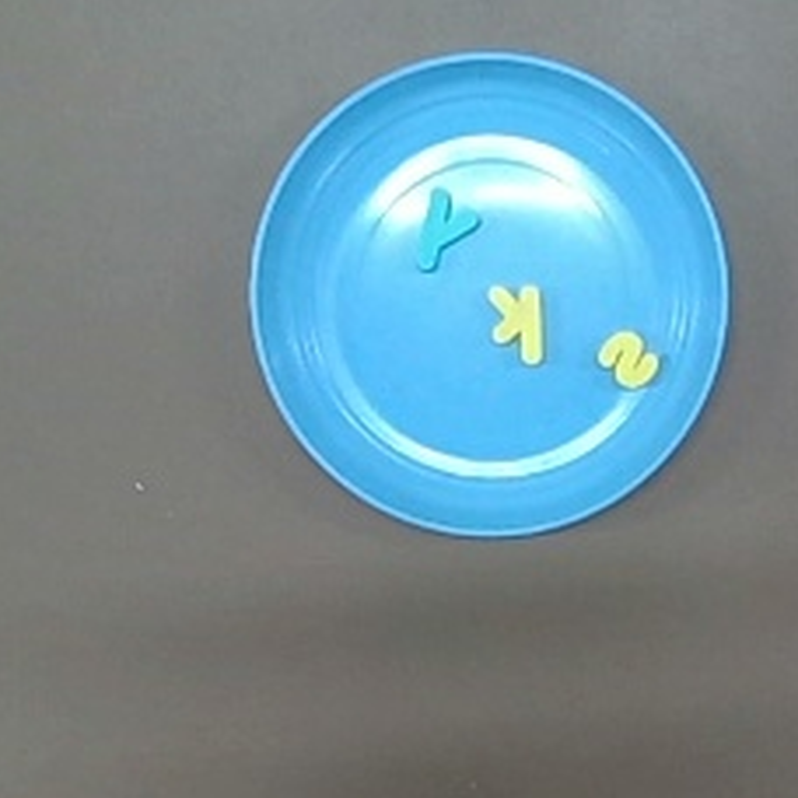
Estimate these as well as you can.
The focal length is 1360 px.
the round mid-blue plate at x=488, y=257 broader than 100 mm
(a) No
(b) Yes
(b)
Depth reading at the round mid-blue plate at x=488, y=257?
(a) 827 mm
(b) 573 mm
(b)
